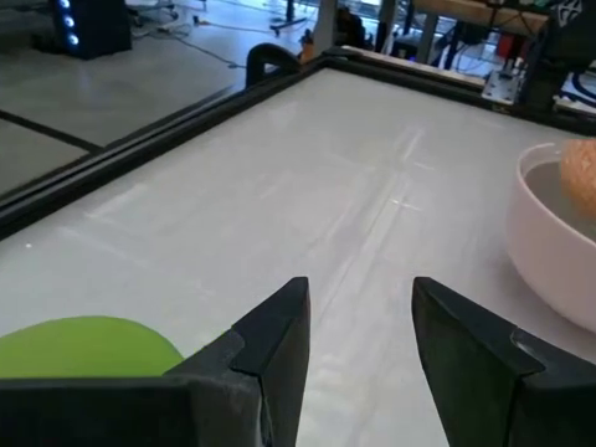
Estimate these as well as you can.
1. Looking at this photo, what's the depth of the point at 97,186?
38.7 centimetres
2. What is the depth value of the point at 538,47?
56.7 centimetres
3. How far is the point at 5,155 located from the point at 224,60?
173.4 centimetres
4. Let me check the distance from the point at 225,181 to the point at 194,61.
297.3 centimetres
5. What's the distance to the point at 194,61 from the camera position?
306.6 centimetres
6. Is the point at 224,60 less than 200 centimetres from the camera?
no
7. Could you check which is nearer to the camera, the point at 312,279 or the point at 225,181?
the point at 312,279
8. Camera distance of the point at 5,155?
174.6 centimetres
